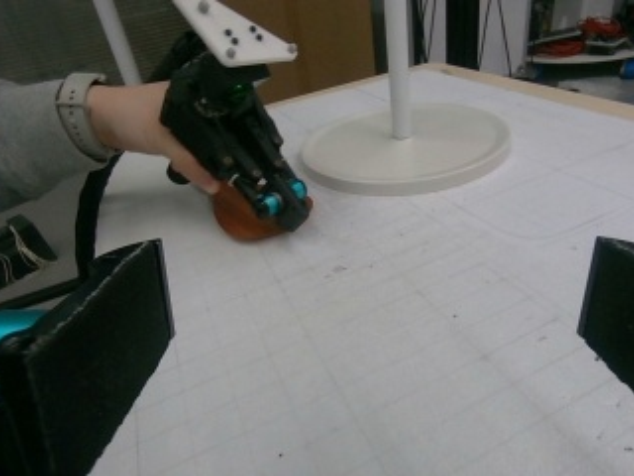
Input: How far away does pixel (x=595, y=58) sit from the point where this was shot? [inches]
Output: 88.9 in
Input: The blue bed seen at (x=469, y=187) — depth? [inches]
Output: not in the image
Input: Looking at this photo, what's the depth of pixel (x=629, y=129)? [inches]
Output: 15.3 in
